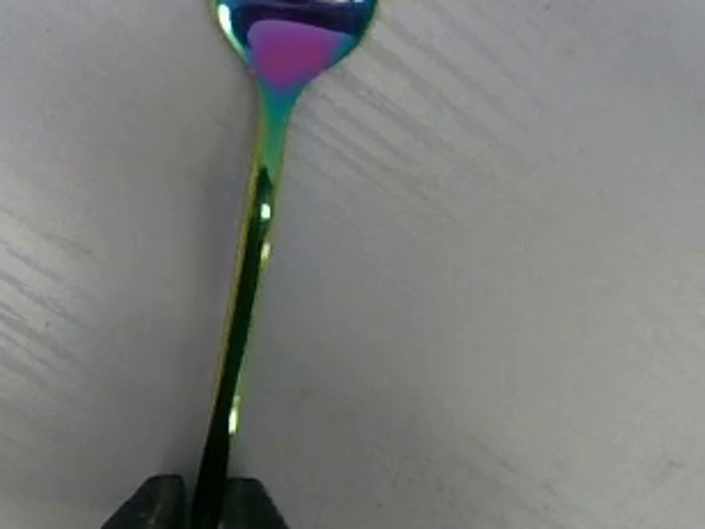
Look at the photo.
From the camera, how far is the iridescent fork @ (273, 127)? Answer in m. 0.131 m
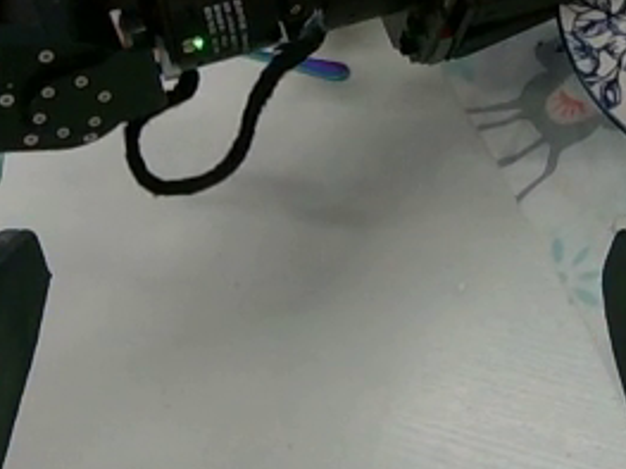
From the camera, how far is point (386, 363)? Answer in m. 0.463 m
